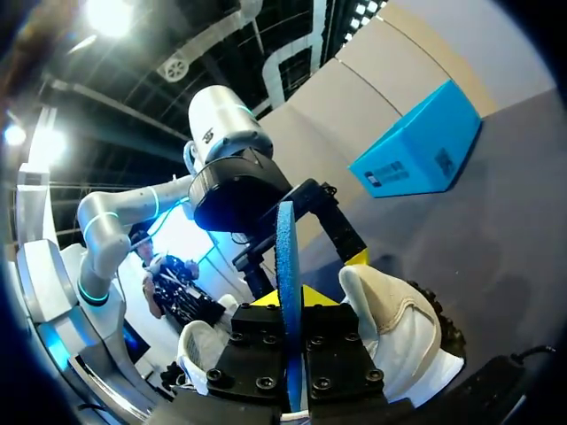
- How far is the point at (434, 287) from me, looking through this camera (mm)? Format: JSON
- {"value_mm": 154}
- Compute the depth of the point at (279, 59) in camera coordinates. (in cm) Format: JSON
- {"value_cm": 387.0}
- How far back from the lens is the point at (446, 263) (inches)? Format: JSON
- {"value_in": 6.4}
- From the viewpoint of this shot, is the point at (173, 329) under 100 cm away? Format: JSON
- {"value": false}
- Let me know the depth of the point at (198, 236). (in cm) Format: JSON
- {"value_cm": 165.3}
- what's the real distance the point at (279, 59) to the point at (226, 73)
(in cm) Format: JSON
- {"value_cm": 156.1}
